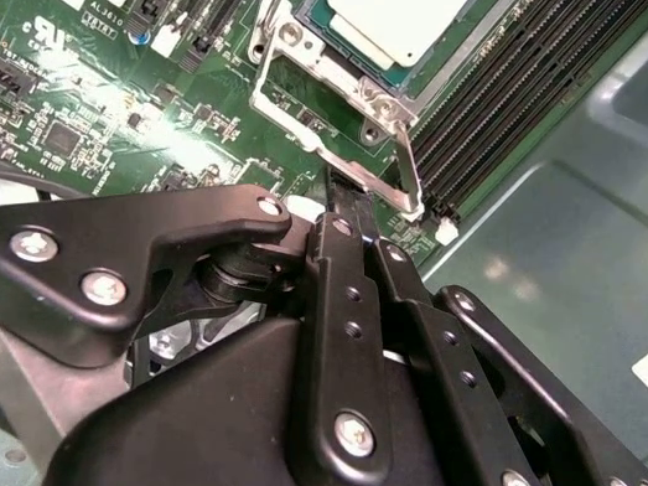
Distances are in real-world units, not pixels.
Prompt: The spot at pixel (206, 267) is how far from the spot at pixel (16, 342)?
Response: Roughly 1.9 inches in a straight line.

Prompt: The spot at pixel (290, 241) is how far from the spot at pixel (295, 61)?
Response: Roughly 3.5 inches in a straight line.

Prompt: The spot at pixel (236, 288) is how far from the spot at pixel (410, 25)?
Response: Roughly 4.7 inches in a straight line.

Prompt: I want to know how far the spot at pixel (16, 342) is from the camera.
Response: Its depth is about 2.6 inches.

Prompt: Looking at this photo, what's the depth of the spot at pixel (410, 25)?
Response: It's about 6.9 inches away.

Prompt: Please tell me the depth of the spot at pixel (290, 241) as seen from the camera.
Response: It's about 4.8 inches away.

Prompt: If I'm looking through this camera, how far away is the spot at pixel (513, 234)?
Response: I'd estimate 8.0 inches.

